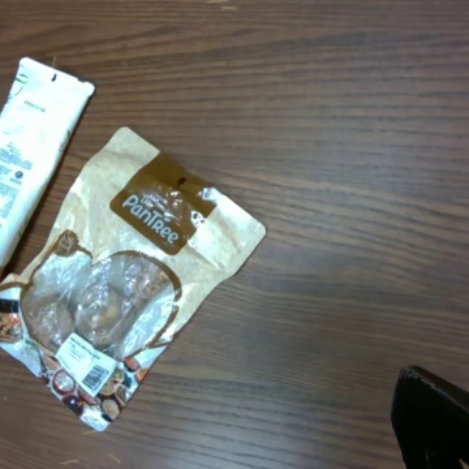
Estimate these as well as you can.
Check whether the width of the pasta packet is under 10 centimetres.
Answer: no
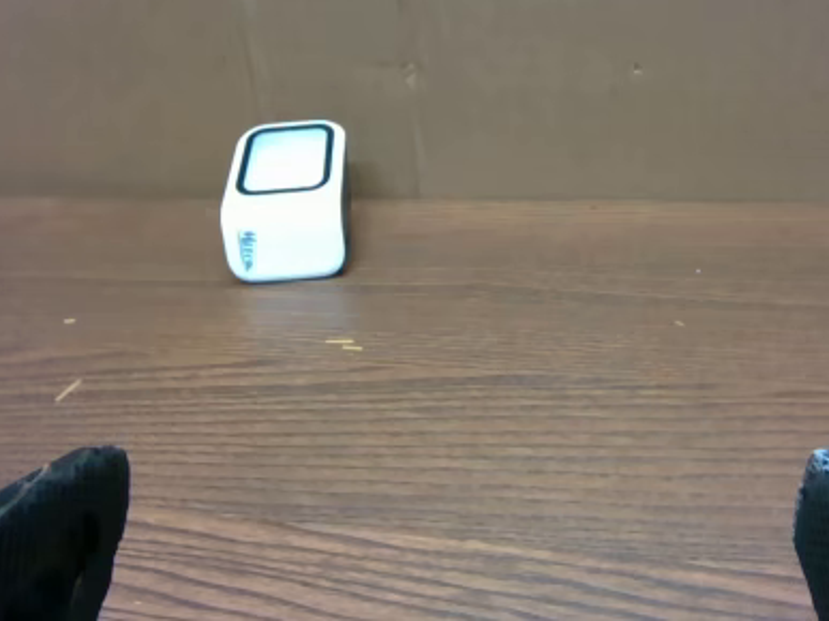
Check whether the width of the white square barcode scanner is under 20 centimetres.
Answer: yes
